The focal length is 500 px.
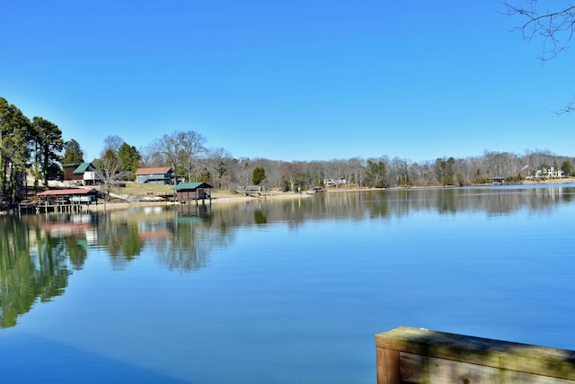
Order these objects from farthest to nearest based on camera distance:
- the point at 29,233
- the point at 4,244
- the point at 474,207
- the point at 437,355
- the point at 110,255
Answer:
the point at 474,207
the point at 29,233
the point at 4,244
the point at 110,255
the point at 437,355

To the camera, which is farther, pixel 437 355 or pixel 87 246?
pixel 87 246

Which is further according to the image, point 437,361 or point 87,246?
point 87,246

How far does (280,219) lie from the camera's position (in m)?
39.1

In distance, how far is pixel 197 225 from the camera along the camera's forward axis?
37.1 metres

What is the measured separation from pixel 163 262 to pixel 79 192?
184 ft

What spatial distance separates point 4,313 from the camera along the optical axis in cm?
1185

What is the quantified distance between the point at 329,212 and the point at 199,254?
1051 inches

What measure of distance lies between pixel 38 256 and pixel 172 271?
325 inches

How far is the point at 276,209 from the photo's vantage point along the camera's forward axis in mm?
57969

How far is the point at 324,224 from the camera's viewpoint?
33.8 m

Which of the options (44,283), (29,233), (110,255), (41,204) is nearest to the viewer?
(44,283)

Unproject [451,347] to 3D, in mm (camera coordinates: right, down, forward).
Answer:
(1197, 1135, 3633)

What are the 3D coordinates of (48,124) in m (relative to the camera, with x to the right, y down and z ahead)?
(-34.28, -9.65, 71.25)

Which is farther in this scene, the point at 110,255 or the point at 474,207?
the point at 474,207

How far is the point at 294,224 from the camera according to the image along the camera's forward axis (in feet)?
113

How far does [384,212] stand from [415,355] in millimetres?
40048

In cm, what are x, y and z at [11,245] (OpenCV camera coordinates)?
(-1484, 285, 2673)

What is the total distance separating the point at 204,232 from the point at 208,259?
11390 millimetres

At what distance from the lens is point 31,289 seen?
14.7 m

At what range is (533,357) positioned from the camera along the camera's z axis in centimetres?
339

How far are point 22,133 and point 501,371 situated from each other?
234 feet

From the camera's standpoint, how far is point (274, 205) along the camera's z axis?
69250 millimetres
